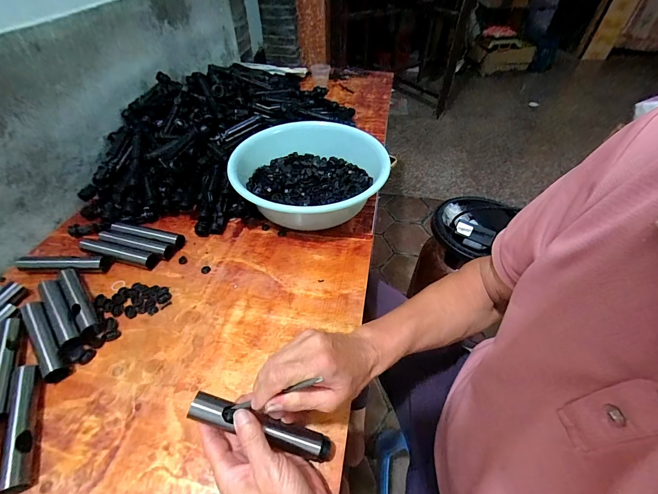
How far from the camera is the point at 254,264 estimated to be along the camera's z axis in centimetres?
52.0

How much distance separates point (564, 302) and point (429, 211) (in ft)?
4.657

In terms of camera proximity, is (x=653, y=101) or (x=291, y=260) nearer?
(x=291, y=260)

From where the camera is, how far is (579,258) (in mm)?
236

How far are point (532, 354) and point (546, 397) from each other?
4.1cm

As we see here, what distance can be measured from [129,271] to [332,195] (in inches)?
15.03

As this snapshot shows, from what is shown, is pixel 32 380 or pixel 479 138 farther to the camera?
pixel 479 138

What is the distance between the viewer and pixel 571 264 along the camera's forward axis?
0.243 metres

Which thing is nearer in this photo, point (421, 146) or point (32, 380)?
point (32, 380)

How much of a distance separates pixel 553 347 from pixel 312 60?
85.53 inches

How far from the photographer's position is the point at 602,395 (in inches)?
7.27

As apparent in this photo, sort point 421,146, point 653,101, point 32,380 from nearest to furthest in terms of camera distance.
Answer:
1. point 32,380
2. point 653,101
3. point 421,146

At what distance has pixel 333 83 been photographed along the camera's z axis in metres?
1.042

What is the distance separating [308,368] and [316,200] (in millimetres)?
373

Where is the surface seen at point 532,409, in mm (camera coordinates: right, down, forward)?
(166, 133, 246)

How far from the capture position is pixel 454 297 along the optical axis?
1.290 ft

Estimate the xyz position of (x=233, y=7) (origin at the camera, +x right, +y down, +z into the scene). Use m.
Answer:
(-0.327, -0.817, 1.033)

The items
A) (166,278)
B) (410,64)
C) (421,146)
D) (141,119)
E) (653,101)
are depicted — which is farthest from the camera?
(410,64)

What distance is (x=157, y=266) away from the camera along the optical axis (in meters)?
0.513

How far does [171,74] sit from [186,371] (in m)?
0.773

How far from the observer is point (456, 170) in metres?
1.847

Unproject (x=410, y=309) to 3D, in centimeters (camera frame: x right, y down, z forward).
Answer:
(10.4, 8.0, 38.6)

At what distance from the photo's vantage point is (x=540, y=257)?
0.917ft
